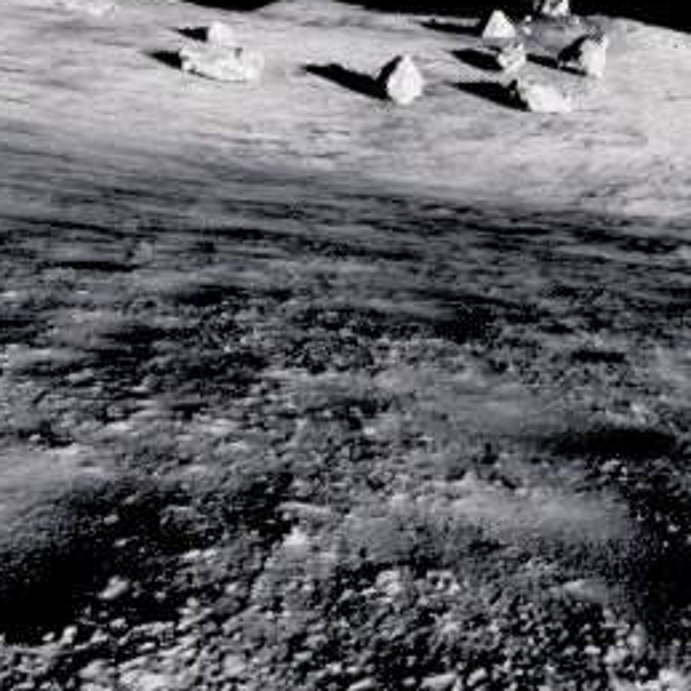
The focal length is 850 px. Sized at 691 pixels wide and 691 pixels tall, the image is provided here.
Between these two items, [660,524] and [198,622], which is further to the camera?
[660,524]

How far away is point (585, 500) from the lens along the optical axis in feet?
12.6

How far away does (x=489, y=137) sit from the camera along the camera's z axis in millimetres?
38830

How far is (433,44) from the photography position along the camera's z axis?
54.9 meters

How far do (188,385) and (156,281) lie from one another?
2.54m

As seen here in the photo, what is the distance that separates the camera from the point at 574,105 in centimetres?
4764

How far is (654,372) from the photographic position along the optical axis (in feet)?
23.0

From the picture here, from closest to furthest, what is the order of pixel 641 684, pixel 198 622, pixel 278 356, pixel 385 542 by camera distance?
pixel 198 622
pixel 641 684
pixel 385 542
pixel 278 356

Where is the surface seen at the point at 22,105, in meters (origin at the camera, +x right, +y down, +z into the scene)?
(-10.64, -7.88, 27.27)

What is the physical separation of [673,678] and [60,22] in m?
44.6

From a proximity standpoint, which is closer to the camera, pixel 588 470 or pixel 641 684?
pixel 641 684

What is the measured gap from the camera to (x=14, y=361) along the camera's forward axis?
13.2 ft

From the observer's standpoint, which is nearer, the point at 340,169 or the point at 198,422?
the point at 198,422

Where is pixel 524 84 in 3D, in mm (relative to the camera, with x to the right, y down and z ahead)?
(8853, -13212, 43879)

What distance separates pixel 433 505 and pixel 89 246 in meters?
5.07

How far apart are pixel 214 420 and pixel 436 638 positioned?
168 centimetres

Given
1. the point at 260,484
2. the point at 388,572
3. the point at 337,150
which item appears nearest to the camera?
the point at 388,572

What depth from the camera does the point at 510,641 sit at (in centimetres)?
255

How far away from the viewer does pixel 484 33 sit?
70.0 metres

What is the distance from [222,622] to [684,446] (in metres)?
3.56

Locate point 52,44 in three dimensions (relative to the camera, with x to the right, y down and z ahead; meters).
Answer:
(-12.77, -13.03, 36.05)

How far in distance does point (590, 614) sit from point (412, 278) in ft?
22.1

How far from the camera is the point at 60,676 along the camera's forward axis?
1941 mm
